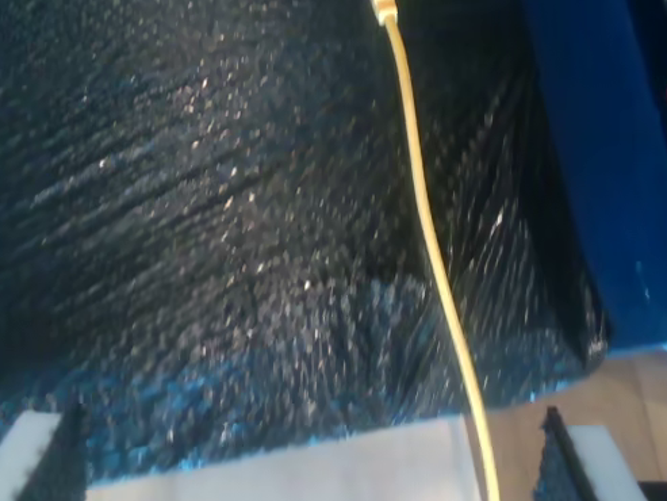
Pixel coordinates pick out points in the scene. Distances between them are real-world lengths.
Please estimate how far the point at (635,230) lies from the point at (268,56).
Roughly 246 mm
Distance from the point at (577,123) to the point at (89,339)?
Roughly 321 mm
how about the point at (577,123), is it farther than 300 mm from the camera
Answer yes or no.
Yes
Can you tell how far the point at (230,109) is from the camera?
Roughly 468 mm
Work out how far the point at (89,339) is from the camera's viewpoint.
Roughly 425 mm
I'm wondering how far the point at (360,486) is from the point at (664,373).
Roughly 240 mm
